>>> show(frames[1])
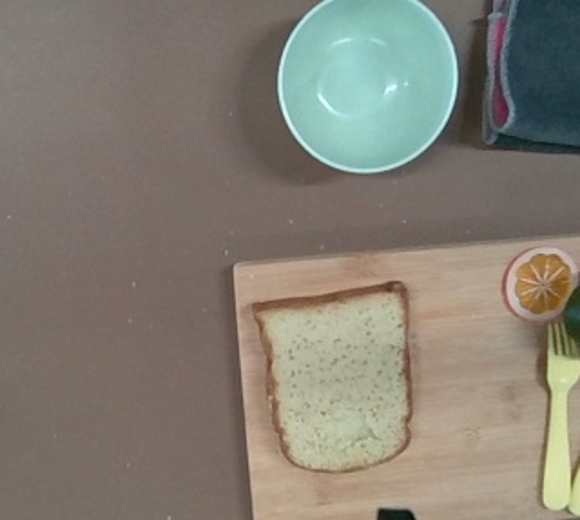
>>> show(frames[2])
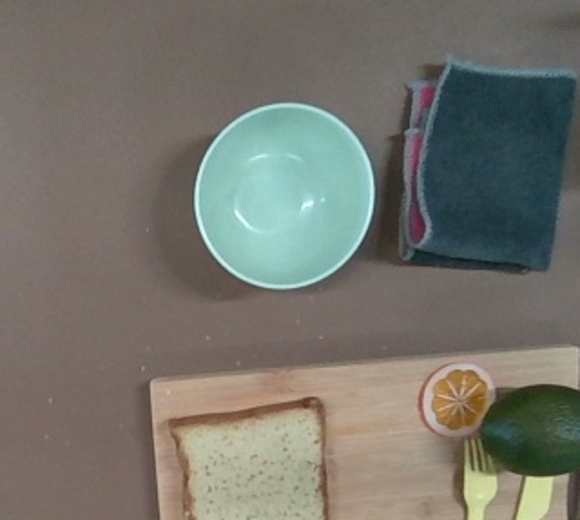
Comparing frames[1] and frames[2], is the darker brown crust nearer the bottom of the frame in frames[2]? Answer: yes
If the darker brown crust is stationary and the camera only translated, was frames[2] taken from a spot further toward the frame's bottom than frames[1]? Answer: no
